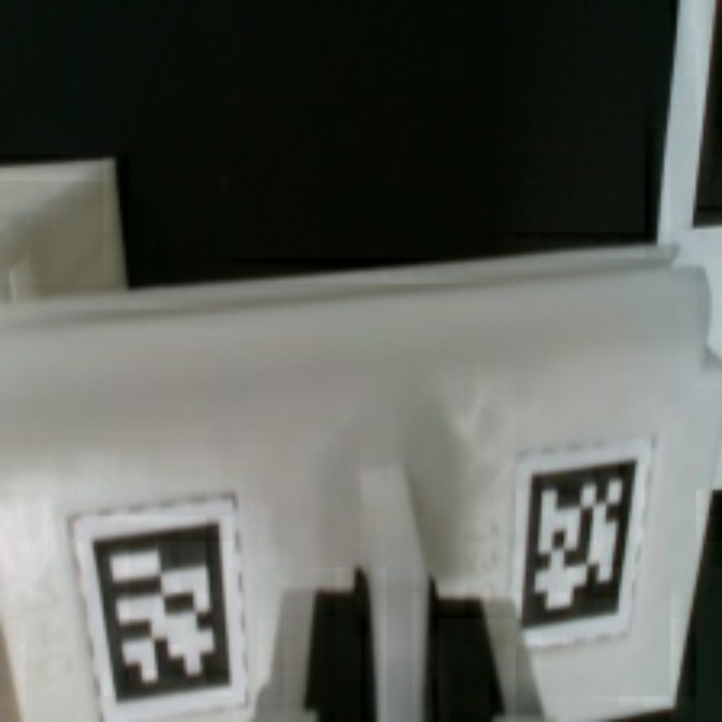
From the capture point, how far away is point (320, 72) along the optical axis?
134mm

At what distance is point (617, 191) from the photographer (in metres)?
0.149

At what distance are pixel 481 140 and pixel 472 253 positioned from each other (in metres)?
0.018

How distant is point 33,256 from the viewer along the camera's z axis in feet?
0.293

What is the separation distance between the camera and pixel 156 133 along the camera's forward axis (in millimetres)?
132

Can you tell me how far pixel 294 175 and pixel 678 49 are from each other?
0.359ft

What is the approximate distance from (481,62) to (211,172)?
0.074 m

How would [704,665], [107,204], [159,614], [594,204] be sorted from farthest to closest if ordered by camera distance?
[704,665], [594,204], [107,204], [159,614]

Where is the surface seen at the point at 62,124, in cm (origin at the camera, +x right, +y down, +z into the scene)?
(-7.6, -3.3, 12.9)

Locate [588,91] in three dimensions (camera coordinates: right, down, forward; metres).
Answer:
(0.062, -0.041, 0.143)

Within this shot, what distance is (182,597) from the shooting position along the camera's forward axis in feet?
0.288

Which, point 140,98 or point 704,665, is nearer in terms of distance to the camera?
point 140,98

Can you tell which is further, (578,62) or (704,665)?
(704,665)

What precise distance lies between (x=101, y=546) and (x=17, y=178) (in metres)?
0.075

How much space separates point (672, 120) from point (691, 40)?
1.3 centimetres

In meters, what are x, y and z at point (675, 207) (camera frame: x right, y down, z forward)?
(0.092, -0.025, 0.152)

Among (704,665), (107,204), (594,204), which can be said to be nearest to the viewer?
(107,204)

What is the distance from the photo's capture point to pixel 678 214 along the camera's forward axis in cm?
15.3

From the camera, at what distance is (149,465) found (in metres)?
0.084

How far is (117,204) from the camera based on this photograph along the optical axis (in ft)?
0.432

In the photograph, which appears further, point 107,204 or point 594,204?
point 594,204

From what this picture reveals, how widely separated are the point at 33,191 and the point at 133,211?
2.3 centimetres

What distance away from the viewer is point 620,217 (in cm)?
15.1
